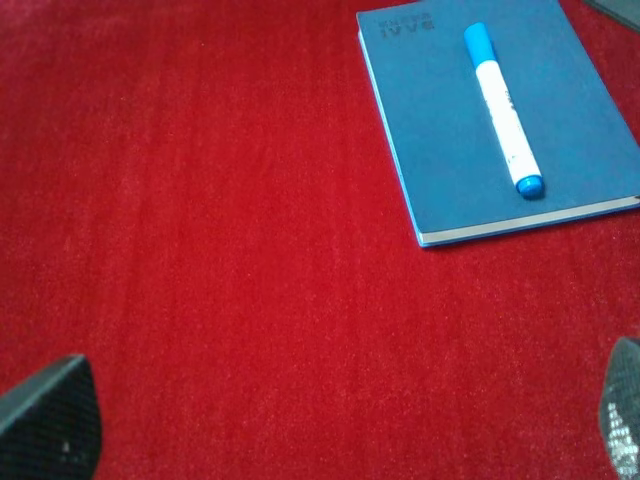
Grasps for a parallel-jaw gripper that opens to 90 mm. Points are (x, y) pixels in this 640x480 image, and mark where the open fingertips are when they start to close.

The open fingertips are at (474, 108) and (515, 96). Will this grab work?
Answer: Yes

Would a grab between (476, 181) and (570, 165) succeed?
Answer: No

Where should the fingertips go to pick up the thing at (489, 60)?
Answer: [[470, 112], [524, 104]]

